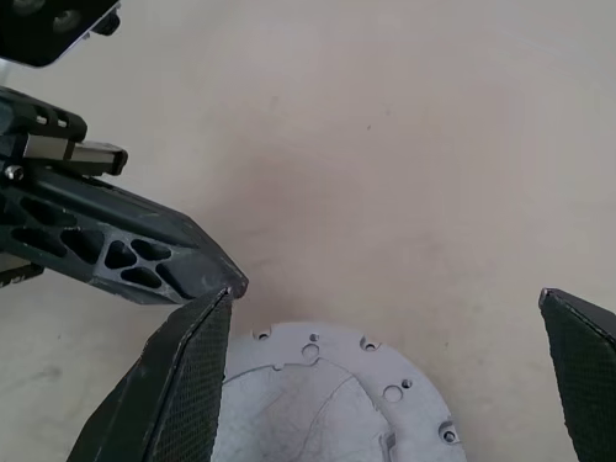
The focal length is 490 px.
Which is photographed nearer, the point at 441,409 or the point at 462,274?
the point at 441,409

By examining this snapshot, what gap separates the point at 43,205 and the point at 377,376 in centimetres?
10.0

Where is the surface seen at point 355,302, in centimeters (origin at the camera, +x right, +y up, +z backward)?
(1.8, -2.7, -18.4)

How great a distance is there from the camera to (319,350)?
0.132 m

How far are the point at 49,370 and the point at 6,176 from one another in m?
0.100

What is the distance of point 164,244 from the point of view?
13.0cm

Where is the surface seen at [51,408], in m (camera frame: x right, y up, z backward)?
(-0.096, -0.066, -0.185)

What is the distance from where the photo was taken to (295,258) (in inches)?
7.95

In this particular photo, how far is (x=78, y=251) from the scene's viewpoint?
135 millimetres

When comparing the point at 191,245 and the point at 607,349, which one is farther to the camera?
the point at 191,245

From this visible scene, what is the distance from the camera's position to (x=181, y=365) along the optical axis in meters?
0.075

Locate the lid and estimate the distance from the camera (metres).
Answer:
[313,430], 0.118 metres

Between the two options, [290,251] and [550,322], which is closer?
[550,322]

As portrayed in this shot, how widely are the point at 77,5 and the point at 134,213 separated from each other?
62mm

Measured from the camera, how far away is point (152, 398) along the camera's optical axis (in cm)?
6.9

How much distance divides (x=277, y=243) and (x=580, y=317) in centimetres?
13.8

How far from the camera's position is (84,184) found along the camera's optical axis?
13.5 centimetres

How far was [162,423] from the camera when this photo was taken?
67mm
